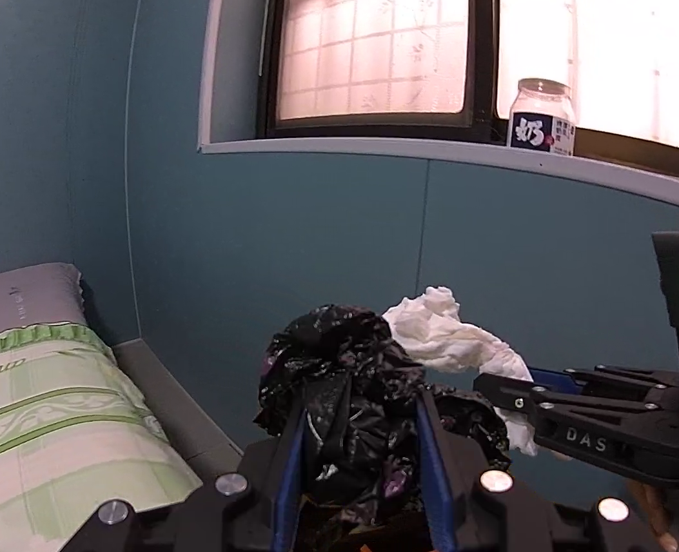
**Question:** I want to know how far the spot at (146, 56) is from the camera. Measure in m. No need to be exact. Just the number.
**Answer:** 1.21

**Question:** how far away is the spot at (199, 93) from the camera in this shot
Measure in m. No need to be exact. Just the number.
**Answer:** 0.92

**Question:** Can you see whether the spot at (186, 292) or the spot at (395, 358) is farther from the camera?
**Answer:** spot at (186, 292)

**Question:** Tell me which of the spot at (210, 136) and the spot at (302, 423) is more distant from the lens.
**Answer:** spot at (210, 136)

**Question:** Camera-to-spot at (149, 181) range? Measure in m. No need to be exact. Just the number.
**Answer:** 1.27

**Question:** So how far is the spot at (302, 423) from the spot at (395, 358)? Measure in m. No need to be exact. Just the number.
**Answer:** 0.04

